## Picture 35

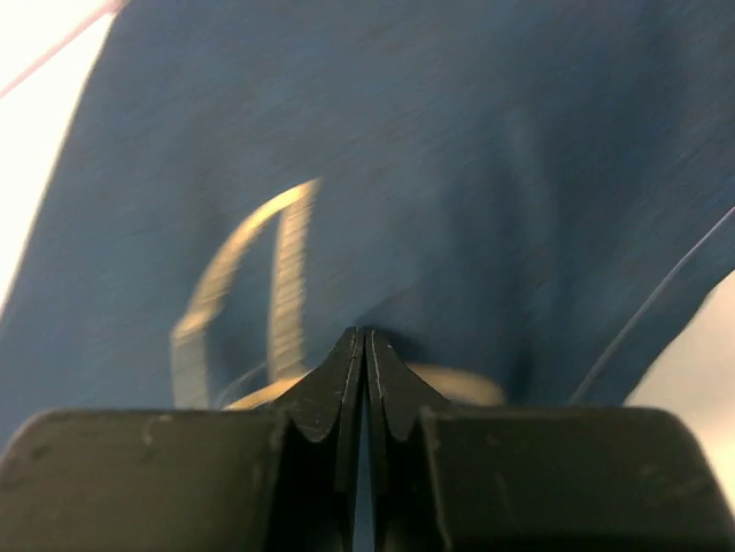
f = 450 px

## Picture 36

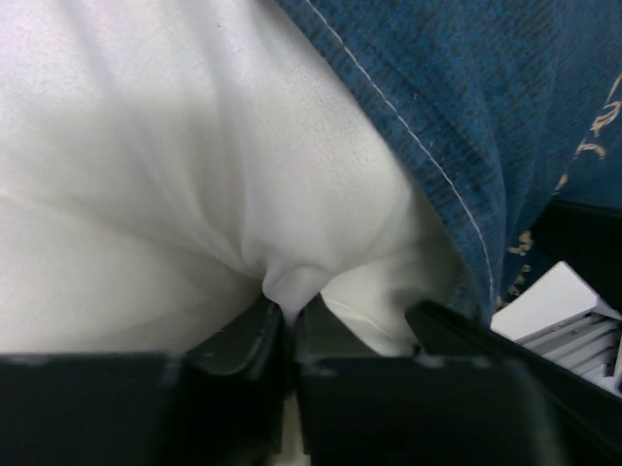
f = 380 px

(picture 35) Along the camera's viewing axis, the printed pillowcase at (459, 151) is 16.5 centimetres out.
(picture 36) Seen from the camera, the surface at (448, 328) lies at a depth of 12.6 centimetres.
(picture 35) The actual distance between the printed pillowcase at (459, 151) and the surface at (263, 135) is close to 8.2 centimetres.
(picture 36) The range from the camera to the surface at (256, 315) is 10.0 centimetres.
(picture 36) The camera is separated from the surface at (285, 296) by 11.2 centimetres.
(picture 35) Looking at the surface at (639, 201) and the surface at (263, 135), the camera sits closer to the surface at (639, 201).
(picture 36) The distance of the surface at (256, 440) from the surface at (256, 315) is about 3.9 centimetres.
